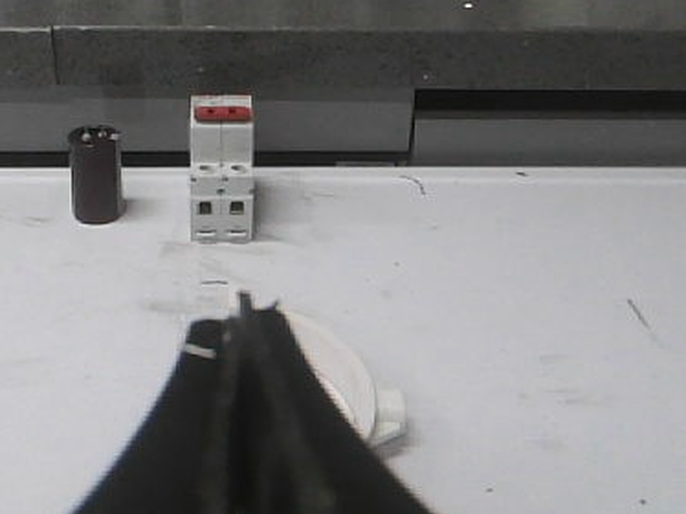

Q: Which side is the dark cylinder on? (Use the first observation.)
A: Left
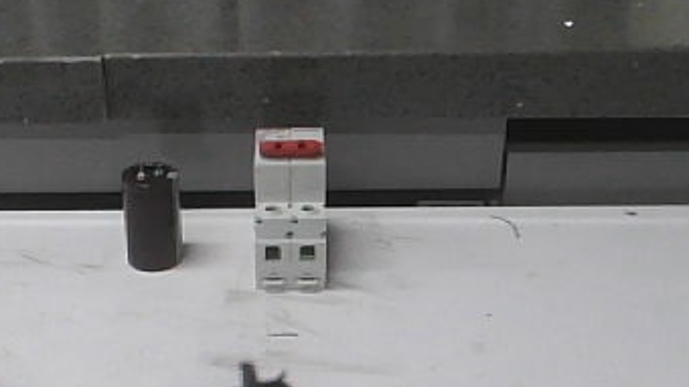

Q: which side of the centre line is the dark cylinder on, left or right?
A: Left
